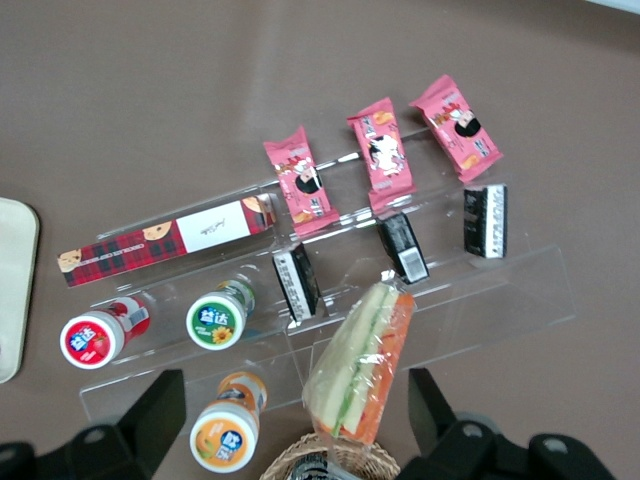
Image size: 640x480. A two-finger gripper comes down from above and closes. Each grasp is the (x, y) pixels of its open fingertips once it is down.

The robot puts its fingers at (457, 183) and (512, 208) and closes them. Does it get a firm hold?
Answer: Yes

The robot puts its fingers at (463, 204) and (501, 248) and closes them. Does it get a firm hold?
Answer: No

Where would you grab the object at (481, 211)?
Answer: [[452, 231], [511, 221]]

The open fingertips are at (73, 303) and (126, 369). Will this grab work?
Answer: Yes

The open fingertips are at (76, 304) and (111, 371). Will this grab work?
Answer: Yes

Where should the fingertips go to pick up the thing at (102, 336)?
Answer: [[85, 302], [124, 364]]

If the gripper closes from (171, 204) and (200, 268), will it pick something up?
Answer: Yes

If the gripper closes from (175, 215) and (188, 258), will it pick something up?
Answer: Yes

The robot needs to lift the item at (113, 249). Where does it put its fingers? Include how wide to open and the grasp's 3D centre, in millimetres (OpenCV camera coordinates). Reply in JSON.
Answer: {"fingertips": [[163, 215], [179, 265]], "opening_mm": 62, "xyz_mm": [-181, 0, 456]}

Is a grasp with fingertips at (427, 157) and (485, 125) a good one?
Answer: Yes

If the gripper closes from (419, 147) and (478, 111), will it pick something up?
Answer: Yes

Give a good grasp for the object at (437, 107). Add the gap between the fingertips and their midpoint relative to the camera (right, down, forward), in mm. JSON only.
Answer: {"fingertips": [[417, 146], [482, 118]], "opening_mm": 89, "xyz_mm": [159, -136, 485]}

